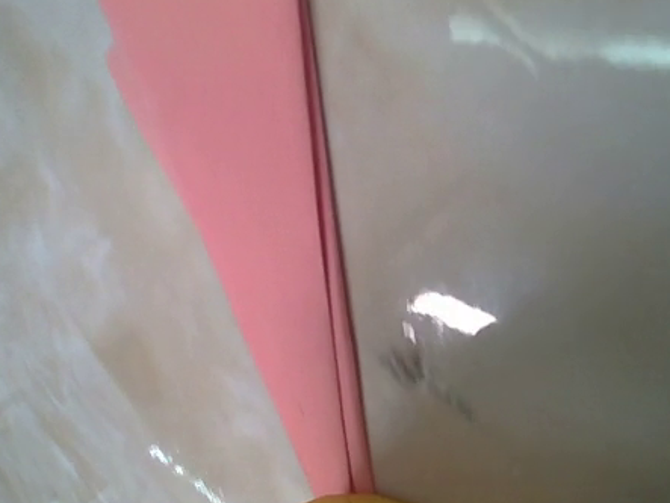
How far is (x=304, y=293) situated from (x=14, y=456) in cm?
17.3

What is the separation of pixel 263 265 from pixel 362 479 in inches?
1.36

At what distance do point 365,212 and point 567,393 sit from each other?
0.03m

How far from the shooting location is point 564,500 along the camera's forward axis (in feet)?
0.21

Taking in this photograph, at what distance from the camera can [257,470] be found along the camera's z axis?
0.10 meters

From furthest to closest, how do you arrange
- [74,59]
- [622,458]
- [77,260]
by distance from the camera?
[77,260] → [74,59] → [622,458]

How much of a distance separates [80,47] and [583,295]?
0.09m

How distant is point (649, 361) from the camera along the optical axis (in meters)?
0.06

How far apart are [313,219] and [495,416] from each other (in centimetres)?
3.3

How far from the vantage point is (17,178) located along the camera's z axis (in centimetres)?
13.8

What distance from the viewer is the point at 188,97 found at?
8.9cm

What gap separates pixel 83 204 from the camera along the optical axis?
120 mm

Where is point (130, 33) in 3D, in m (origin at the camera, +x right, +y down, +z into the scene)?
(-0.031, -0.033, 0.095)

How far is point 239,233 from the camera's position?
0.294 feet

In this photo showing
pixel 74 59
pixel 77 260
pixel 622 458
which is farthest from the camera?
pixel 77 260

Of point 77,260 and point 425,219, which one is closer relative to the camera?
point 425,219

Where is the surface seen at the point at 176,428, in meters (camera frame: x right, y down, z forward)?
(-0.032, 0.036, 0.120)

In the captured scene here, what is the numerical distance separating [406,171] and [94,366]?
0.10 m

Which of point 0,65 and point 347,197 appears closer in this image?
point 347,197

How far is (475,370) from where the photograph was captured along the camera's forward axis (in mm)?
68

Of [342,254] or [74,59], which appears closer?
[342,254]

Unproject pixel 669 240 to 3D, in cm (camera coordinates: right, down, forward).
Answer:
(3.0, -0.1, 5.2)

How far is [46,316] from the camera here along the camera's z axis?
0.15 metres
